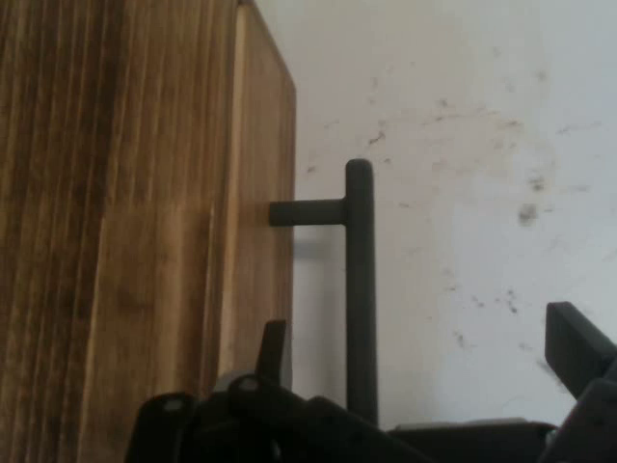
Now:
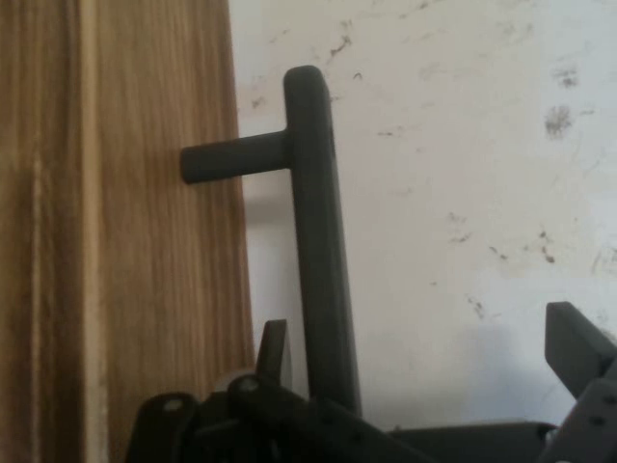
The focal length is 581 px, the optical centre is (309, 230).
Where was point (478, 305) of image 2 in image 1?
[460, 337]
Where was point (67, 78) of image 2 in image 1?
[227, 157]
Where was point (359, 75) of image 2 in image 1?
[388, 160]
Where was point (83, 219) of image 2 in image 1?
[229, 244]
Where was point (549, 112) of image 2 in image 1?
[522, 207]
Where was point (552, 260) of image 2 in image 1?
[515, 311]
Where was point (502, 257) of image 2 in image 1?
[480, 304]
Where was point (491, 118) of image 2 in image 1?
[481, 204]
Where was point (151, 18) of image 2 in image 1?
[264, 114]
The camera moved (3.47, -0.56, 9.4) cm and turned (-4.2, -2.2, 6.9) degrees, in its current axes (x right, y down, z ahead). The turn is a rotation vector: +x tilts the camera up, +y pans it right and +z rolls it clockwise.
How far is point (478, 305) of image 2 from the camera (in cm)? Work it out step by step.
Match in image 1: (460, 337)
Lens distortion: small
Without the rotation = (460, 337) rotated by (4.2, 2.2, -6.9) degrees = (492, 274)
Shift in y = 274 - 305 = -31 px
Pixels from centre = 274 - 230 = 44 px
Depth = (focal length · move down - pixels from centre · move ahead) / shift = (581 · (-0.56) - 44 · 9.4) / (-31) = (-325.36 - 413.6) / (-31) = -738.96 / (-31) = 23.8 cm
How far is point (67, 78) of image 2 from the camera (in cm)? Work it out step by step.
Match in image 1: (227, 157)
Lens distortion: small
Without the rotation = (227, 157) rotated by (4.2, 2.2, -6.9) degrees = (238, 123)
Shift in x = 238 - 67 = 171 px
Pixels from centre = 238 - 309 = -71 px
Depth = (focal length · move right - pixels from centre · move ahead) / shift = (581 · 3.47 - (-71) · 9.4) / 171 = (2016.07 - (-667.4)) / 171 = 2683.47 / 171 = 15.7 cm
